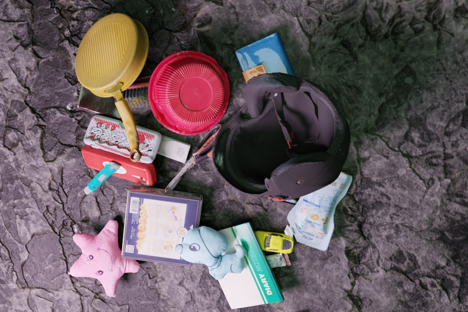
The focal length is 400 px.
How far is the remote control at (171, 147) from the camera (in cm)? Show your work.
Edges: (159, 144), (188, 154)
Physical size across the line of sight ≈ 7.5 cm
Apparent size = sqrt((188 - 159)^2 + (154 - 144)^2) = 31 px
Depth = focal length * physical size / apparent size = 400 * 7.5 / 31 = 96.8 cm
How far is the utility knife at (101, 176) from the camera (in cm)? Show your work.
Edges: (85, 193), (116, 163)
Physical size across the line of sight ≈ 11.1 cm
Apparent size = sqrt((116 - 85)^2 + (193 - 163)^2) = 43 px
Depth = focal length * physical size / apparent size = 400 * 11.1 / 43 = 103.3 cm
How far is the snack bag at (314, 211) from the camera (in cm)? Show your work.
Edges: (341, 172), (314, 248)
Physical size across the line of sight ≈ 18.6 cm
Apparent size = sqrt((341 - 314)^2 + (248 - 172)^2) = 81 px
Depth = focal length * physical size / apparent size = 400 * 18.6 / 81 = 91.9 cm
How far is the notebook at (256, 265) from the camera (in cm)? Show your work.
Edges: (224, 229), (257, 305)
Physical size across the line of sight ≈ 20.6 cm
Apparent size = sqrt((257 - 224)^2 + (305 - 229)^2) = 83 px
Depth = focal length * physical size / apparent size = 400 * 20.6 / 83 = 99.3 cm
